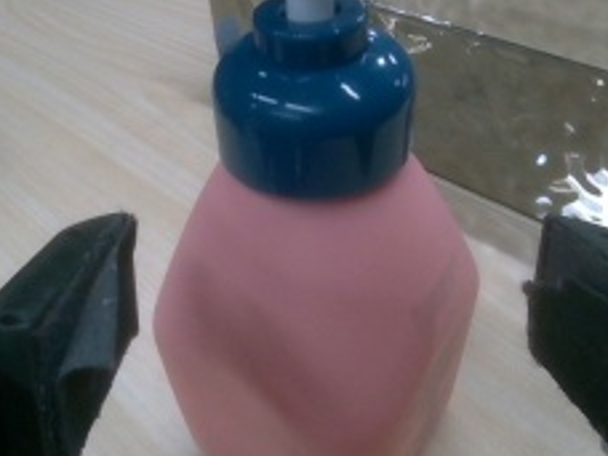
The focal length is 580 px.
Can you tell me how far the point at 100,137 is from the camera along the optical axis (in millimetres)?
317

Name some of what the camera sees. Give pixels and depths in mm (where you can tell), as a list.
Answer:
- bin [569, 49]
- bottle [321, 316]: 111 mm

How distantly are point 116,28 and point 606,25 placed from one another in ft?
1.07

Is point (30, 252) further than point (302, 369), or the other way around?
point (30, 252)

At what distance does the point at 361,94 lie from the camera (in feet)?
0.31

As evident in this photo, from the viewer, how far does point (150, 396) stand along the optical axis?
203mm

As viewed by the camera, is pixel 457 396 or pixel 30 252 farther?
pixel 30 252

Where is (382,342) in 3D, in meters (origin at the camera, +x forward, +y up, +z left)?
(0.115, -0.022, -0.015)

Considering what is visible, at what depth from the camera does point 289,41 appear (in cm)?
9.3

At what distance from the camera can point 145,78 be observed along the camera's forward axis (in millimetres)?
363

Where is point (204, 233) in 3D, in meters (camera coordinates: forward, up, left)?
(0.120, -0.001, 0.021)

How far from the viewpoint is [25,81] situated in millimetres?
367

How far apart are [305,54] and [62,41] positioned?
14.77 inches

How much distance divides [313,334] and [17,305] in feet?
0.19

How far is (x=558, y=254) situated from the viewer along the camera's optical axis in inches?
3.71

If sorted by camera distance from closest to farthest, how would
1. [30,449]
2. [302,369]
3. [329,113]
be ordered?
[30,449] < [329,113] < [302,369]

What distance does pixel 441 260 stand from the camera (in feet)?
0.40

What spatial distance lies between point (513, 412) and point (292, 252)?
12.6 centimetres
